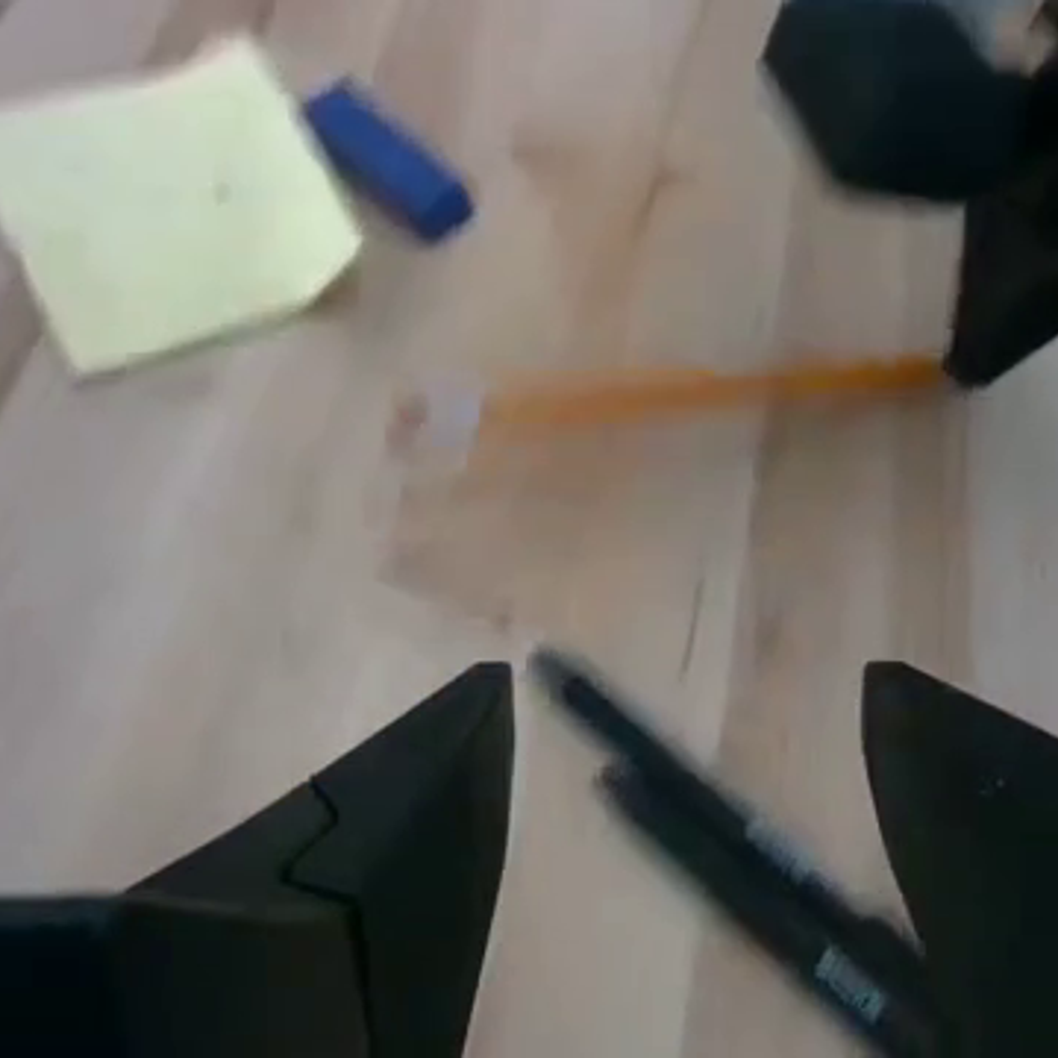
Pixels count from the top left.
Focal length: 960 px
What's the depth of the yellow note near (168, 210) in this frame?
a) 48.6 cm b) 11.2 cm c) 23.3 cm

c

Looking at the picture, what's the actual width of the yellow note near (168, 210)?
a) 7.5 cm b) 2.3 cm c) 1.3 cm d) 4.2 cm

a

